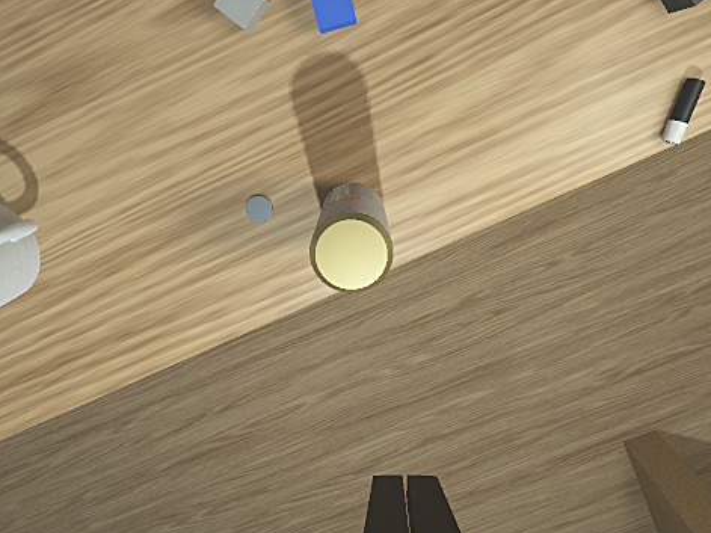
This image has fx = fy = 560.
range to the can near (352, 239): 34.4 centimetres.
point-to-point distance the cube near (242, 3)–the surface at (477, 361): 119.4 centimetres.
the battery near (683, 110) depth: 43.6 centimetres.
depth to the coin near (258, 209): 47.3 centimetres.
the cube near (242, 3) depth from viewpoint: 40.4 centimetres.
